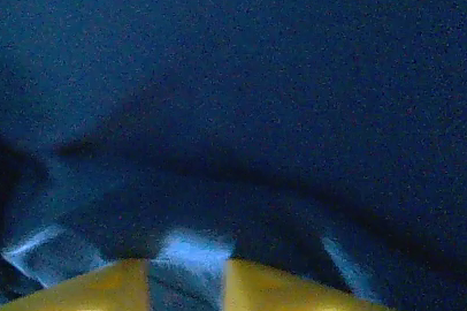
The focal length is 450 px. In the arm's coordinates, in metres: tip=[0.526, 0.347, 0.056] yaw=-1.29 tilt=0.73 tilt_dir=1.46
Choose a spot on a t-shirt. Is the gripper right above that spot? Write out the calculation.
T-shirt: at (269, 5)
Spot straight below the gripper: (207, 266)
Offset right in the image ≈ 0.003 m
Offset up in the image ≈ 0.056 m
Image right, in the arm's axes = (cos(yaw), sin(yaw)) = (cos(-1.29), sin(-1.29)) = (0.277, -0.961)
Image up, in the arm's axes = (-sin(yaw), cos(yaw)) = (0.961, 0.277)
Move = offset right · image right + offset up · image up = 0.003 · (0.277, -0.961) + 0.056 · (0.961, 0.277) = (0.055, 0.013) m
Target = tip + move = (0.526, 0.347) + (0.055, 0.013) = (0.581, 0.360) m
Length of the move = √(0.055² + 0.013²) = 0.057 m
Lined up (within 0.02 m)? 0.057 ≥ 0.02, so no
